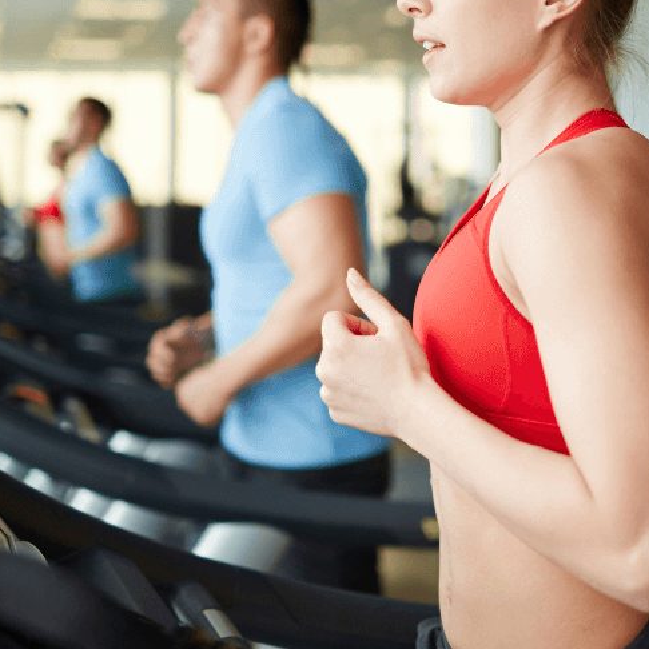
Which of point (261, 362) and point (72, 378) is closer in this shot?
point (261, 362)

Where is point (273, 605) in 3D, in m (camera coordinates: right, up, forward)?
(-0.05, -0.25, 1.23)

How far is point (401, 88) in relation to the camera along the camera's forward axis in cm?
1019

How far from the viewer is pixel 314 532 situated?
6.01ft

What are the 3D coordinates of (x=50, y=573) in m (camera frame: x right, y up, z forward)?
(-0.15, -0.13, 0.74)

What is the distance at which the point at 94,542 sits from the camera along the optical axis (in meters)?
1.19

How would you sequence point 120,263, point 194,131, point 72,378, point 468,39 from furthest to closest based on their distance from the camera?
point 194,131, point 120,263, point 72,378, point 468,39

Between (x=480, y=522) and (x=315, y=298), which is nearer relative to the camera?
(x=480, y=522)

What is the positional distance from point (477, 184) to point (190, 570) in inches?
246

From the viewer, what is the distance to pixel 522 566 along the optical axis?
1.00 metres

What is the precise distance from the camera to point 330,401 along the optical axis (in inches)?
38.4

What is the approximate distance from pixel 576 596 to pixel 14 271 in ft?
12.8

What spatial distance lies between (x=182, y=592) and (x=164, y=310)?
8363mm

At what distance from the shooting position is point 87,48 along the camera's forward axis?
10.7 meters

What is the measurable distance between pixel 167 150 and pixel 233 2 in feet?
26.2

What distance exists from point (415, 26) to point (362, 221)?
45.0 inches

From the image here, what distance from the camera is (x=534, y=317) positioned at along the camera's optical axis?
0.87 metres

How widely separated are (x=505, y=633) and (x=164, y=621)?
253 millimetres

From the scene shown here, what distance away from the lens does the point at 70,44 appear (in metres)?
10.7

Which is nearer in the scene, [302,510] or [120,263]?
[302,510]

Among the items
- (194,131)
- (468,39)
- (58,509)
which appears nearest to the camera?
(468,39)

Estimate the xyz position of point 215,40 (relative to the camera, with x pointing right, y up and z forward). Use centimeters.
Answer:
(-18, 46, 226)

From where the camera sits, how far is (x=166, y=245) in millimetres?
10197
